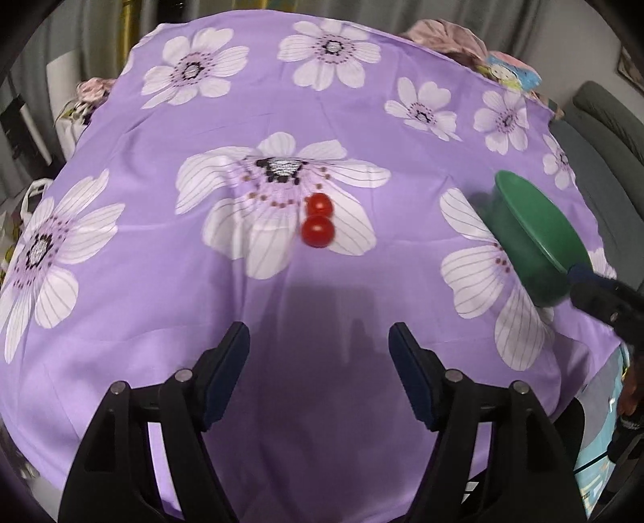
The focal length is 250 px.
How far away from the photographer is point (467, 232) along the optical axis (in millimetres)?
237

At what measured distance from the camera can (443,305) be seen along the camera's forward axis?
198 millimetres

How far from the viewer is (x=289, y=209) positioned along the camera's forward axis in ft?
0.749

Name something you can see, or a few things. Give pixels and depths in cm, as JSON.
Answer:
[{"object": "purple cloth", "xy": [282, 81], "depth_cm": 42.9}]

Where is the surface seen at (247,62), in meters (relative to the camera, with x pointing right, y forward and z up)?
(-0.166, 0.389, 0.441)

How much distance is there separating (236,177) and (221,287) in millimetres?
119

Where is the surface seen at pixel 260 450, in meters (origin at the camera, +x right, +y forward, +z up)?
(-0.036, 0.107, -0.106)

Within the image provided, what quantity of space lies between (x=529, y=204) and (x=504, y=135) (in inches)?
18.32

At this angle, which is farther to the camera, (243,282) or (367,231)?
(367,231)

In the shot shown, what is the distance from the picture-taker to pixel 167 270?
158 mm

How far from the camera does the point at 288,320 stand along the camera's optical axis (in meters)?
0.166

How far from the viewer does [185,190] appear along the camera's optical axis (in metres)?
0.201

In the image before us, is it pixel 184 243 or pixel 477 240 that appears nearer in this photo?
pixel 184 243

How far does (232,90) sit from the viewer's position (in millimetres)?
401

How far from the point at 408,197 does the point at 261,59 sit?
18.14 inches

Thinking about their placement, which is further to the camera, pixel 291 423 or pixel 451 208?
pixel 451 208

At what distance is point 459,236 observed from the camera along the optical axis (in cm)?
24.0

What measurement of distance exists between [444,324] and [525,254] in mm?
122
